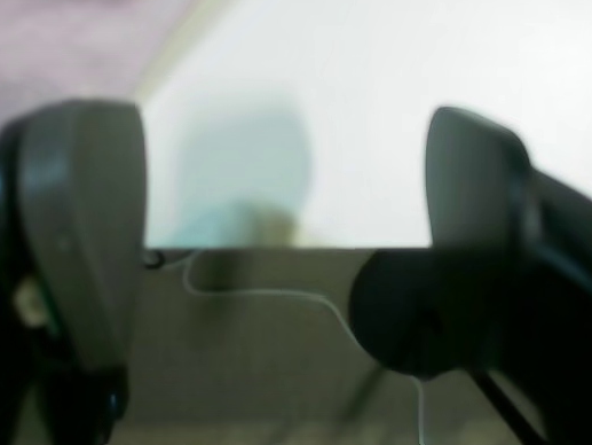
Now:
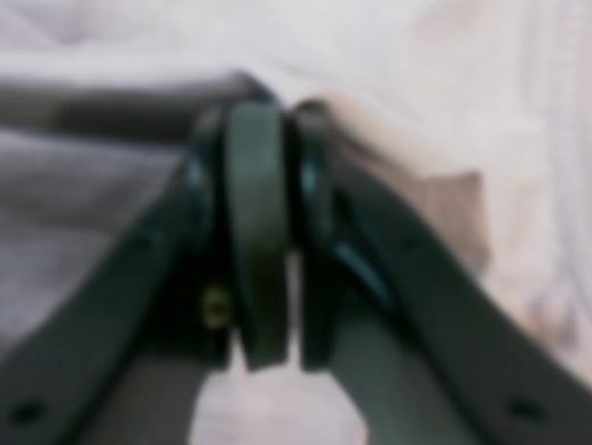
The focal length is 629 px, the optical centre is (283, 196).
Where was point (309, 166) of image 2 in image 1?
on the gripper
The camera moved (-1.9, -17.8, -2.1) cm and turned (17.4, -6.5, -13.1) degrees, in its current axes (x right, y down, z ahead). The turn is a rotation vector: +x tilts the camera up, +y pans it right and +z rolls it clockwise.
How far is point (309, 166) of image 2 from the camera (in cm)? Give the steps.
In image 1: it moves with the camera, so can't triangulate
Depth ≈ 9.8 cm
